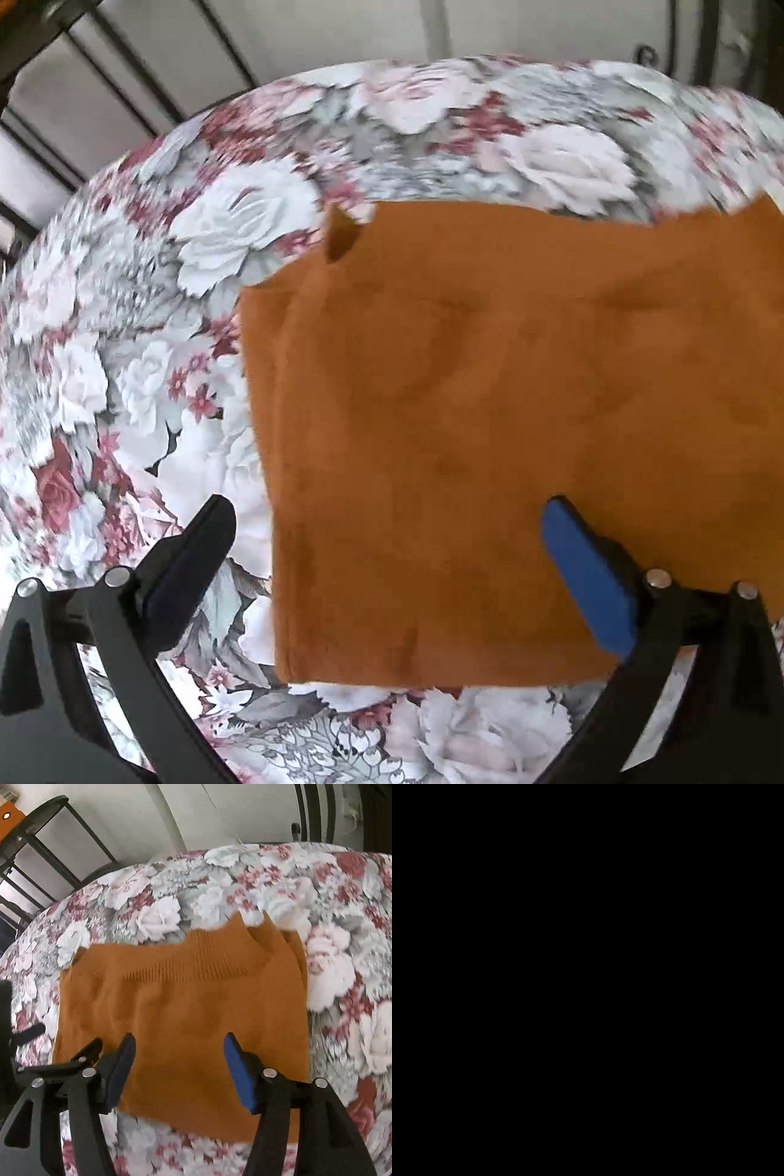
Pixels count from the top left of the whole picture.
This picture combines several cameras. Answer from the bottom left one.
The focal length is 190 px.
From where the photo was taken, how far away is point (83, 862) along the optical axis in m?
0.60

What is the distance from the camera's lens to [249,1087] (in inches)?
2.82

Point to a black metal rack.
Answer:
(37, 844)

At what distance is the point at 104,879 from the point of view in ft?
1.02

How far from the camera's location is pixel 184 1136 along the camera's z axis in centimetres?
13.6

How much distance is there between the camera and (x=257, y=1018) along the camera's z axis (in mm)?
150

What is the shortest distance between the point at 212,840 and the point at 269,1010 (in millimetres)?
610

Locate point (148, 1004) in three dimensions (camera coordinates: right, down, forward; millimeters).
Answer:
(-50, 26, 192)

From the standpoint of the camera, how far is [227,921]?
199 mm

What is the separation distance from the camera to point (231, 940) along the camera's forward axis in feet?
0.58

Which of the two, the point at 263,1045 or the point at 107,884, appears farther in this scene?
the point at 107,884

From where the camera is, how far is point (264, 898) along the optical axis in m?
0.18

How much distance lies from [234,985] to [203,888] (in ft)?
0.43

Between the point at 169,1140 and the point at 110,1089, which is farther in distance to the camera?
the point at 169,1140

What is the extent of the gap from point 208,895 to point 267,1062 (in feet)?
0.63

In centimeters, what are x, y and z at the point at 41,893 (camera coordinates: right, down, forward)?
(-83.4, -50.2, 67.3)

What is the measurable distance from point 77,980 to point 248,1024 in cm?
23.1

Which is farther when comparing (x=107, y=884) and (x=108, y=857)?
(x=108, y=857)

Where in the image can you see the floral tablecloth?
(360, 964)
